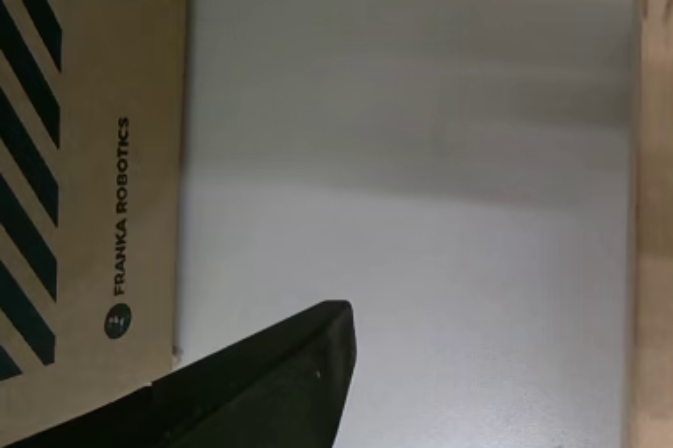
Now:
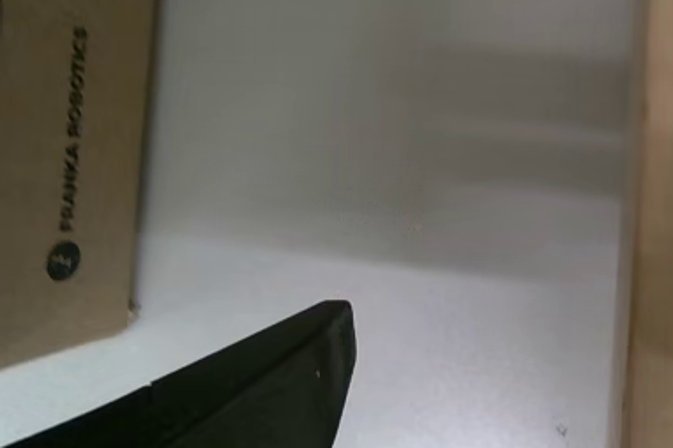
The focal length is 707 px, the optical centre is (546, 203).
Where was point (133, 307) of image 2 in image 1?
[176, 352]
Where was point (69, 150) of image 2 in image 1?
[119, 225]
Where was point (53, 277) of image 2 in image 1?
[110, 336]
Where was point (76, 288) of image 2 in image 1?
[129, 342]
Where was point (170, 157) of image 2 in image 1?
[202, 218]
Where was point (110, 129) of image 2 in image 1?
[150, 201]
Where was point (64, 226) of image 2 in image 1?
[117, 291]
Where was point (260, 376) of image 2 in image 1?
on the gripper
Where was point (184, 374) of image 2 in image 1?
on the gripper
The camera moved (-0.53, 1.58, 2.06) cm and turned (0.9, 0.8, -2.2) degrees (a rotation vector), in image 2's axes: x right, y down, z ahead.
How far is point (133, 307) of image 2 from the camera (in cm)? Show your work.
In image 1: (176, 352)
Lens distortion: small
Corrected for the turn = (176, 352) rotated by (-0.9, -0.8, 2.2) degrees = (156, 350)
Parallax in y = 350 - 307 = 43 px
Pixels from centre = 350 - 203 = 147 px
Depth = (focal length * move down - pixels from centre * move ahead) / parallax = (707 * 1.58 - 147 * 2.06) / 43 = (1117.06 - 302.82) / 43 = 814.24 / 43 = 18.9 cm
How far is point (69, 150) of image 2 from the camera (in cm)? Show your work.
In image 1: (119, 225)
Lens distortion: small
Corrected for the turn = (119, 225) rotated by (-0.9, -0.8, 2.2) degrees = (104, 220)
Parallax in y = 220 - 150 = 70 px
Pixels from centre = 220 - 203 = 17 px
Depth = (focal length * move down - pixels from centre * move ahead) / parallax = (707 * 1.58 - 17 * 2.06) / 70 = (1117.06 - 35.02) / 70 = 1082.04 / 70 = 15.5 cm
